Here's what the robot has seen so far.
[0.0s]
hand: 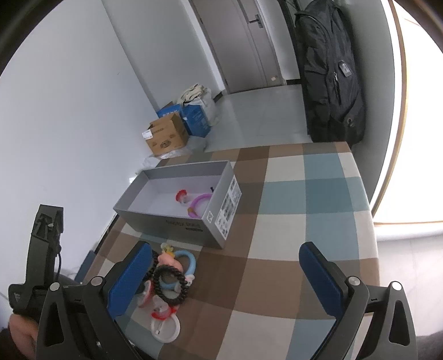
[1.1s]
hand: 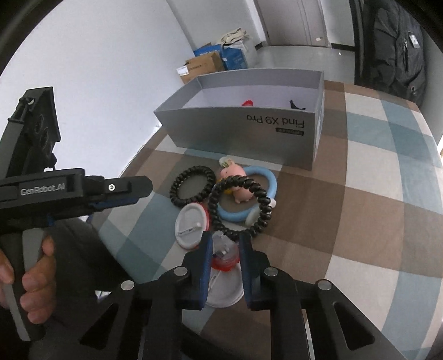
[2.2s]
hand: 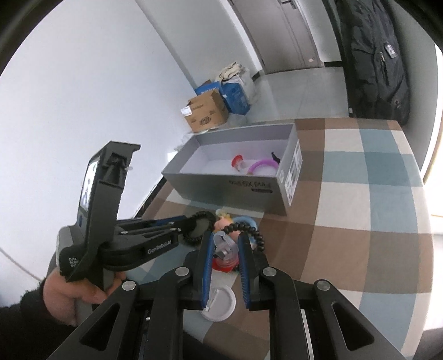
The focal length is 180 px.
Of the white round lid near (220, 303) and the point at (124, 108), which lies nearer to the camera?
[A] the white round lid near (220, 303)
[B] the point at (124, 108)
A
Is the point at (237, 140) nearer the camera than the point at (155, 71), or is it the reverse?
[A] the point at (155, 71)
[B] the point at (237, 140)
B
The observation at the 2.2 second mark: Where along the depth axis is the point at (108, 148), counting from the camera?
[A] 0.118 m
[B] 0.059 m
A
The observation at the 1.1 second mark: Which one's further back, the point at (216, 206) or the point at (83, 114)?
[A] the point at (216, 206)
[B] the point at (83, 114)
B
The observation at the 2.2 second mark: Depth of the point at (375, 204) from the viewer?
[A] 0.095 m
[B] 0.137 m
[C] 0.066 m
B
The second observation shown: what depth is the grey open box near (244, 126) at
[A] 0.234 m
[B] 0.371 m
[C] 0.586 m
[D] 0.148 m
D
